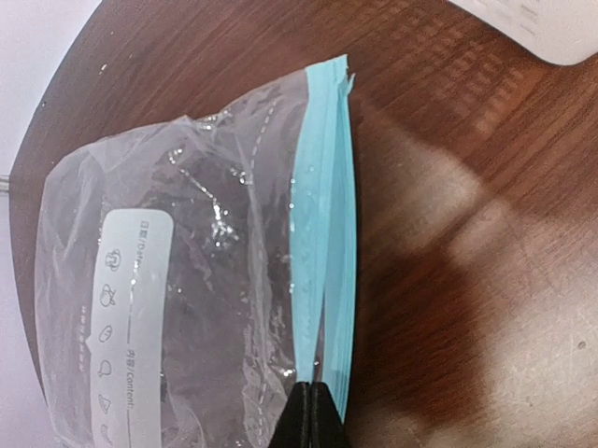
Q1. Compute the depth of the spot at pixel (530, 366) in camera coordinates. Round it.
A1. 0.09 m

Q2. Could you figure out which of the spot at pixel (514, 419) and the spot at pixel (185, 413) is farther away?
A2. The spot at pixel (185, 413)

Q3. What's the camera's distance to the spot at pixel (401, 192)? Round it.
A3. 0.12 m

